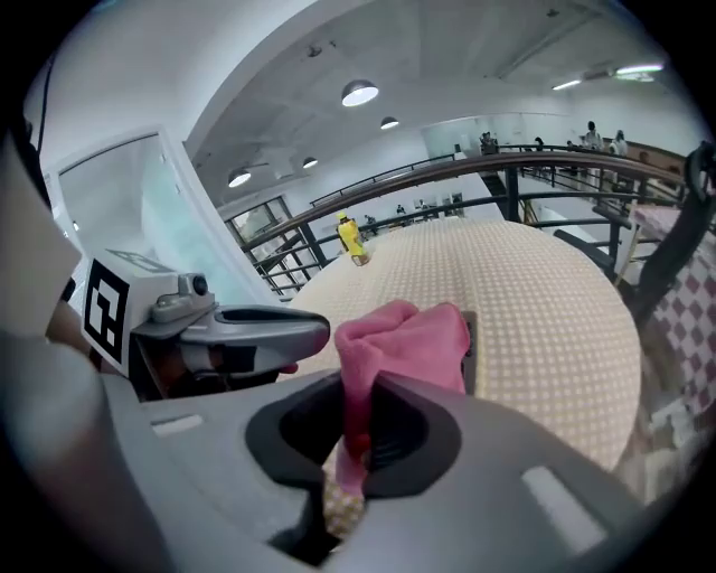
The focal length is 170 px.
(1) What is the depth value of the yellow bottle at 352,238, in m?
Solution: The distance from the camera to the yellow bottle at 352,238 is 0.60 m.
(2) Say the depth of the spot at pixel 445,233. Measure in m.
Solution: The range from the camera to the spot at pixel 445,233 is 0.60 m.
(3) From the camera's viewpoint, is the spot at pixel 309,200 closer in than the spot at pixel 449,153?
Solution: No.
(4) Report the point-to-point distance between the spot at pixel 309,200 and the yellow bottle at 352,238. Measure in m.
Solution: Straight-line distance, the spot at pixel 309,200 to the yellow bottle at 352,238: 8.04 m.
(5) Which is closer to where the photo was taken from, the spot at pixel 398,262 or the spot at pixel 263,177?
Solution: In the comparison between the spot at pixel 398,262 and the spot at pixel 263,177, the closer to the camera is the spot at pixel 398,262.
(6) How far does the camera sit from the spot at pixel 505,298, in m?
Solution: In this image, the depth of the spot at pixel 505,298 is roughly 0.29 m.
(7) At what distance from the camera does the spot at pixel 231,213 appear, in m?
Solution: The spot at pixel 231,213 is at a depth of 4.31 m.
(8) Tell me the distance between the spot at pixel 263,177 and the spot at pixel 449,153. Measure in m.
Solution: The 3D distance between the spot at pixel 263,177 and the spot at pixel 449,153 comes to 6.60 m.
